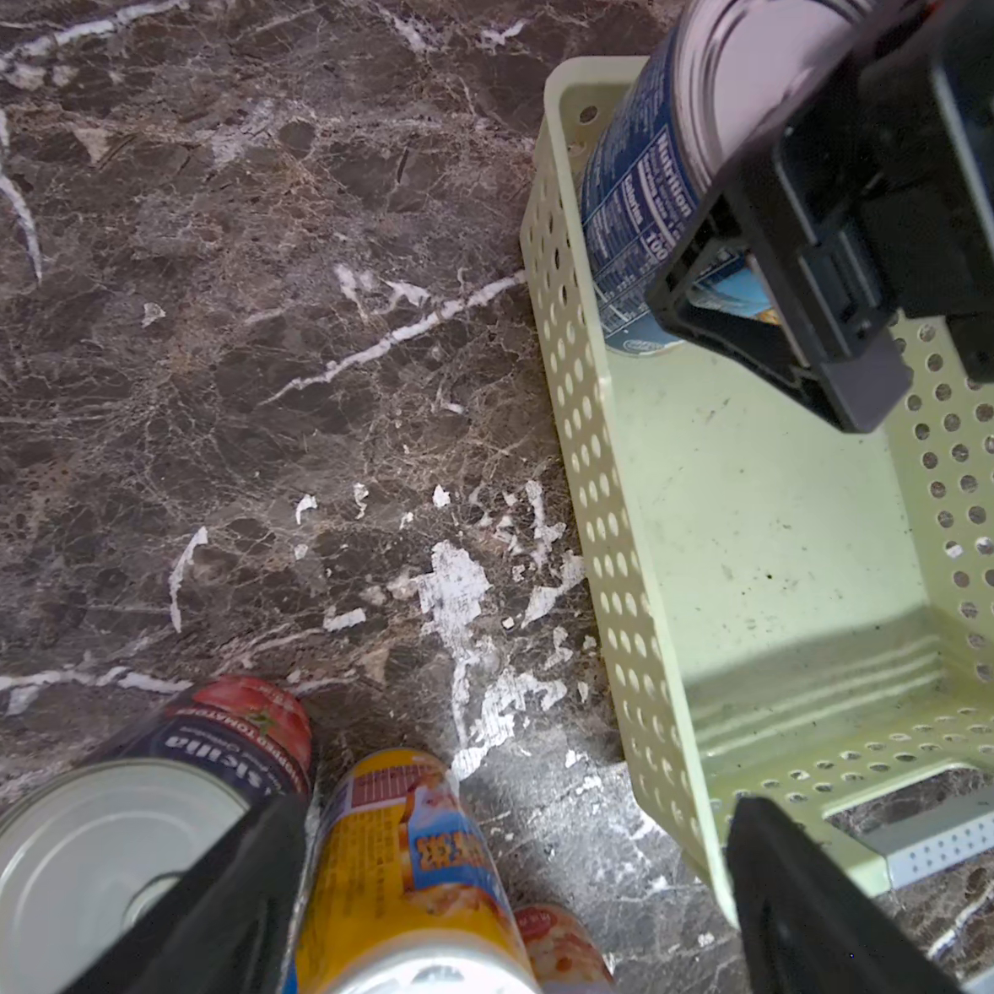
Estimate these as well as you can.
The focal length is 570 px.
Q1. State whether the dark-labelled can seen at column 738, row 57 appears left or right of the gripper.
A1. right

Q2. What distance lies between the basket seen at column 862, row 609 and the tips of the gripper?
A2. 11.3 inches

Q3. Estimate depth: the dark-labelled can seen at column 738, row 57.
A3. 6.2 inches

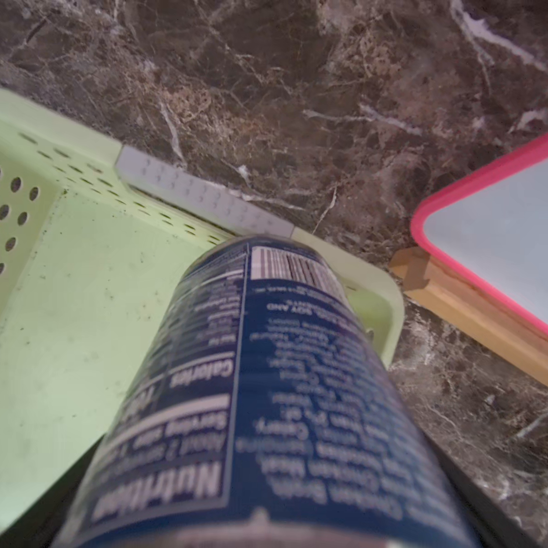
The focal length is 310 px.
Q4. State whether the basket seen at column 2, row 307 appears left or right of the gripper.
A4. left

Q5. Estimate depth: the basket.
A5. 7.2 inches

